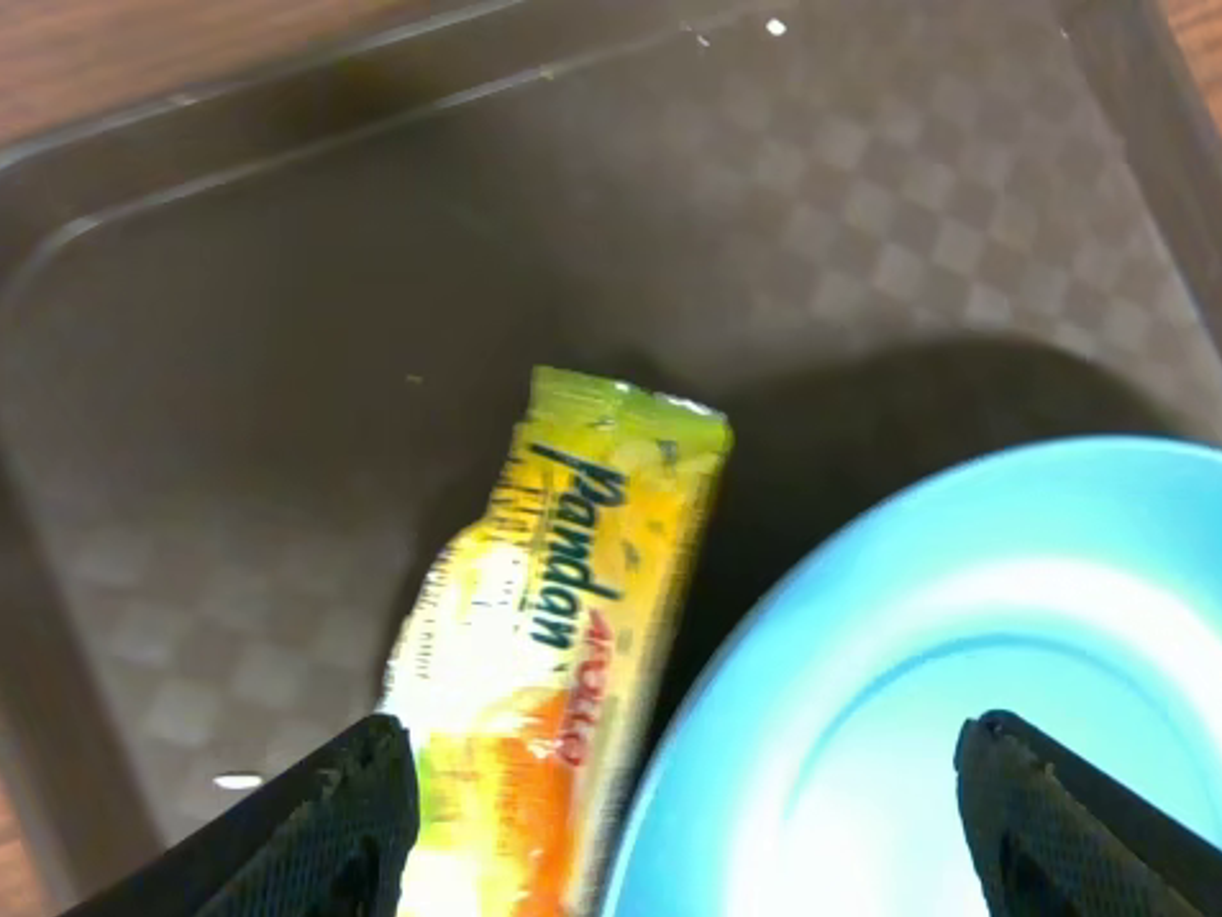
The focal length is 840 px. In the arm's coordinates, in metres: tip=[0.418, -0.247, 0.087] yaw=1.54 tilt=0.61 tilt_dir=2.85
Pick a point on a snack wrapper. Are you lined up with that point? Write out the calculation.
Snack wrapper: pixel (526, 664)
Where the gripper would land if it went straight down: (607, 675)
Offset right in the picture ~ -0.016 m
Offset up in the picture ~ 0.003 m
Picture right, in the arm's axes = (cos(yaw), sin(yaw)) = (cos(1.54), sin(1.54)) = (0.031, 1.000)
Picture up, in the arm's axes = (-sin(yaw), cos(yaw)) = (-1.000, 0.031)
Move = offset right * picture right + offset up * picture up = -0.016 * (0.031, 1.000) + 0.003 * (-1.000, 0.031) = (-0.003, -0.016) m
New position = tip + move = (0.418, -0.247) + (-0.003, -0.016) = (0.415, -0.263) m
Length of the move = sqrt((-0.003)**2 + (-0.016)**2) = 0.016 m
Lined up (within 0.02 m)? 0.016 < 0.02, so yes
